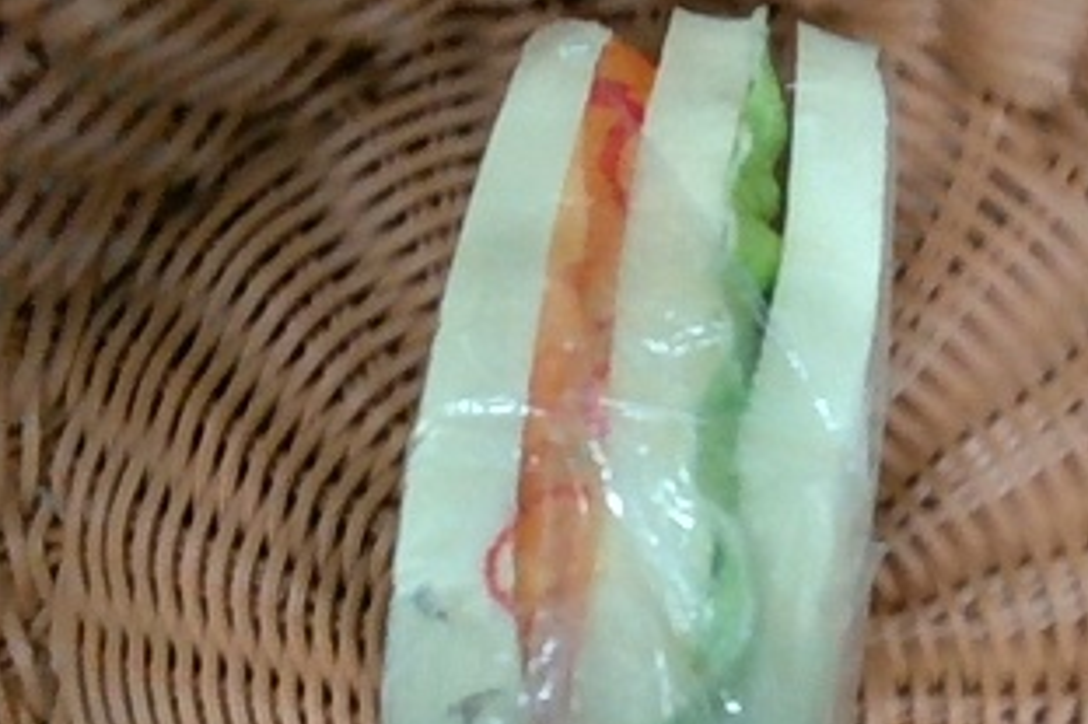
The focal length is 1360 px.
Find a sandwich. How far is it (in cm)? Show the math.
Location: (641, 456)
Edge pixels: (395, 589), (855, 629)
Size in pixels = √((855 − 395)² + (629 − 589)²) = 462 px
Real size ≈ 4.6 cm
Depth = focal length × real size / size in pixels = 1360 × 4.6 / 462 = 13.5 cm
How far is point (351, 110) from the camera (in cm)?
21.5
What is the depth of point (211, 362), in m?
0.23
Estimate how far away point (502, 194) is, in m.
0.15
